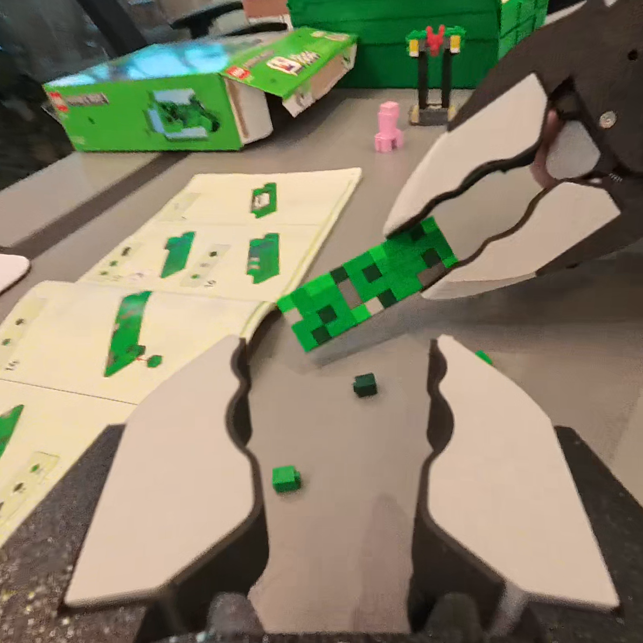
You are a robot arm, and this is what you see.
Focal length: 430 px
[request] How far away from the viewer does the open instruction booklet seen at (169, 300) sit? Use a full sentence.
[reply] In camera coordinates, the open instruction booklet seen at (169, 300) has a depth of 279 millimeters.
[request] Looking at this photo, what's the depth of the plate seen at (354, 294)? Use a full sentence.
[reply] Along the camera's viewing axis, the plate seen at (354, 294) is 234 millimeters out.
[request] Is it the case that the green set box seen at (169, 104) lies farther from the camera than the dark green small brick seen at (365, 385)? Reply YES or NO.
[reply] YES
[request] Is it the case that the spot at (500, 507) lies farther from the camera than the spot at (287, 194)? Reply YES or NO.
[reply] NO
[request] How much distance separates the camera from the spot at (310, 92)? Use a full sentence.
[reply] The picture puts the spot at (310, 92) at a depth of 513 millimeters.
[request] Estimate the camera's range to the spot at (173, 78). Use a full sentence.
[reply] Seen from the camera, the spot at (173, 78) lies at a depth of 503 millimeters.
